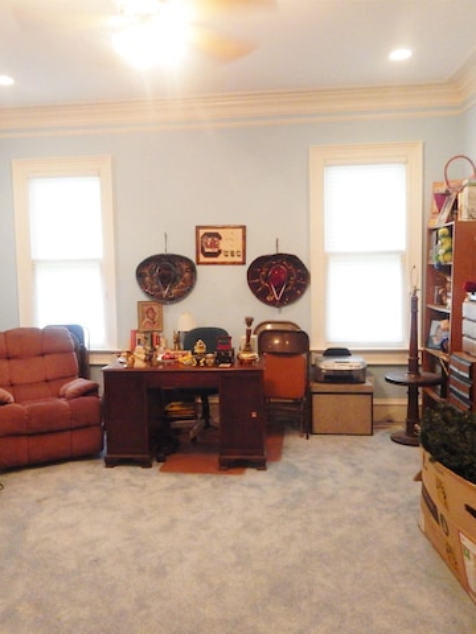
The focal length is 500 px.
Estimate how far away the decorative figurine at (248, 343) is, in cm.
360.9
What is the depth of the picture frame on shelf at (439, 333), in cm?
406.6
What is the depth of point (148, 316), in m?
4.672
